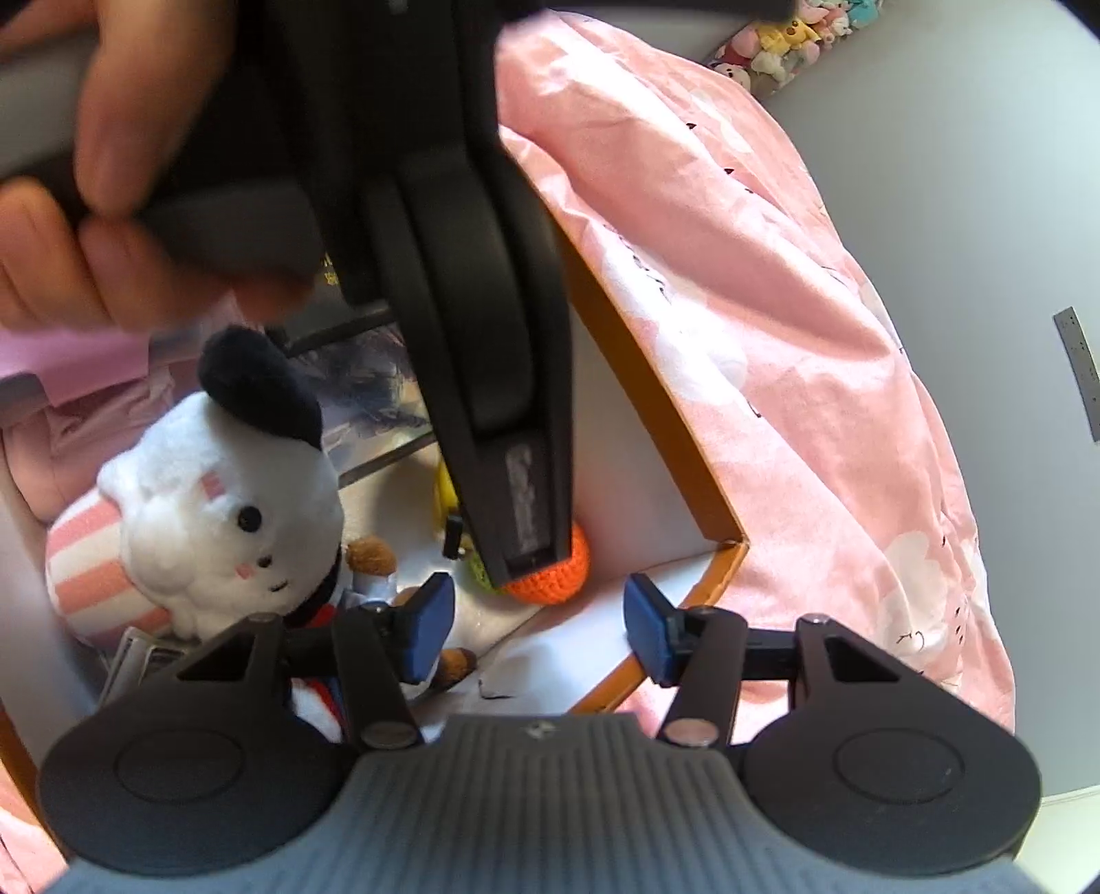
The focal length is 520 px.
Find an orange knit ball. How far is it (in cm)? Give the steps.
Position in the image: (563, 584)
Opposite edges: (527, 602), (588, 546)
Apparent size = sqrt((588 - 527)^2 + (602 - 546)^2) = 83 px
Physical size: about 3.6 cm
Distance from the camera = focal length * physical size / apparent size = 520 * 3.6 / 83 = 22.6 cm
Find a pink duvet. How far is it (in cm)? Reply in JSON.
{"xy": [685, 197], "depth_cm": 31.9}
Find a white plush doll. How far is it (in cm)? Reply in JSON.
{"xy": [215, 522], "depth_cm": 11.9}
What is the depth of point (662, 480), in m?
0.19
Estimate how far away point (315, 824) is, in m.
0.04
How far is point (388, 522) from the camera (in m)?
0.22
